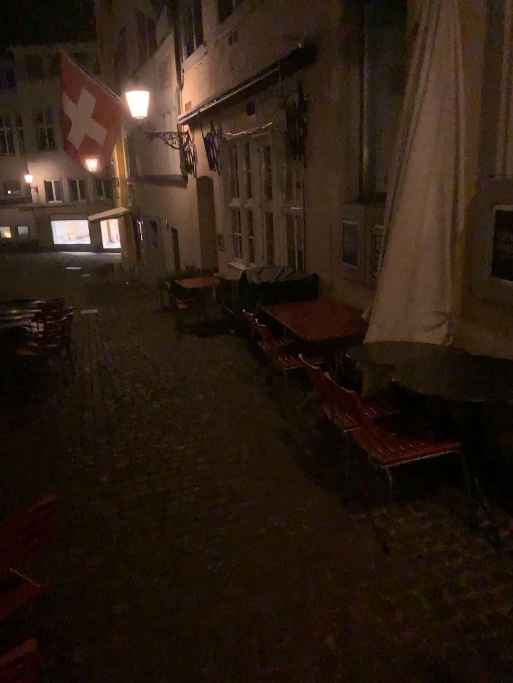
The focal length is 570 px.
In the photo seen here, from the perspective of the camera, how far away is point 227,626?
2205 millimetres

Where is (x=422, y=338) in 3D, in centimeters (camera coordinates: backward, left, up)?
(-379, -111, -3)

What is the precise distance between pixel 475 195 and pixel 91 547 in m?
2.94

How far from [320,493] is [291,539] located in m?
0.51

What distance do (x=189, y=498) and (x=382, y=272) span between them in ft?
6.05

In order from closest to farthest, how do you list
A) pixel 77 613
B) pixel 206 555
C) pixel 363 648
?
pixel 363 648, pixel 77 613, pixel 206 555

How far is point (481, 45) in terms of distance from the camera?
10.5 ft

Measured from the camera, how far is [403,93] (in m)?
3.63

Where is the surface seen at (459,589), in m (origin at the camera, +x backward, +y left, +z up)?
(-2.30, -0.83, -1.04)

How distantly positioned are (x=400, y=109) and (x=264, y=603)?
3009mm

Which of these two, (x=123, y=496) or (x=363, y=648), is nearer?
(x=363, y=648)

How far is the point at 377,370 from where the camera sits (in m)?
3.29

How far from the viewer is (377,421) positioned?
10.2 ft

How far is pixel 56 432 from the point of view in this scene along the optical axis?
457cm

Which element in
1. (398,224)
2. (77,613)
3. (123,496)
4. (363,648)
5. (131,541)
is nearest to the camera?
(363,648)

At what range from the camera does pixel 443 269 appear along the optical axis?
368 centimetres

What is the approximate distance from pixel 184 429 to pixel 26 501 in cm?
134

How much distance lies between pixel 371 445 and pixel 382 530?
418 millimetres

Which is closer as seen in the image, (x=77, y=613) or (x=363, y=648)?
(x=363, y=648)

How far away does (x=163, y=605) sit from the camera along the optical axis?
2373mm

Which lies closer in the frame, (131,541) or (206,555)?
(206,555)

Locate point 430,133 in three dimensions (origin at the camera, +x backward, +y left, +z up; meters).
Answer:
(-3.55, -1.09, 1.25)

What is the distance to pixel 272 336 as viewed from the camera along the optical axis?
4617 mm
